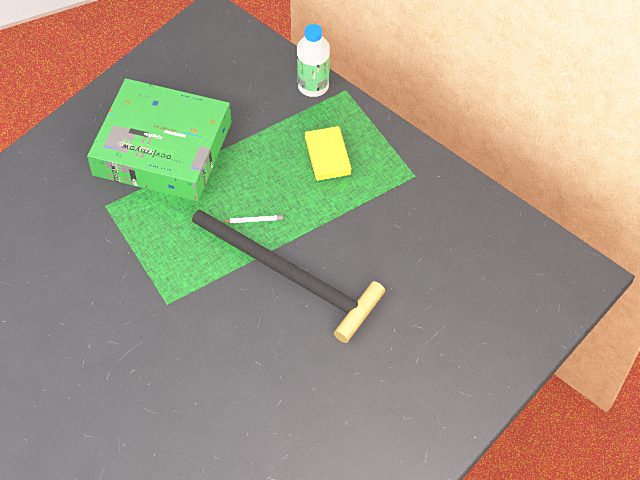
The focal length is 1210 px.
Measured from the camera, the box at (160,139) is 206 centimetres away.
The direct distance between the bottle at (313,62) and the pencil at (254,219) works out to 30 centimetres.
The picture puts the bottle at (313,62) at a depth of 211 centimetres.
The distance from the camera to the pencil at (254,219) is 204 centimetres.
In camera coordinates, the sponge at (328,154) has a depth of 209 centimetres.
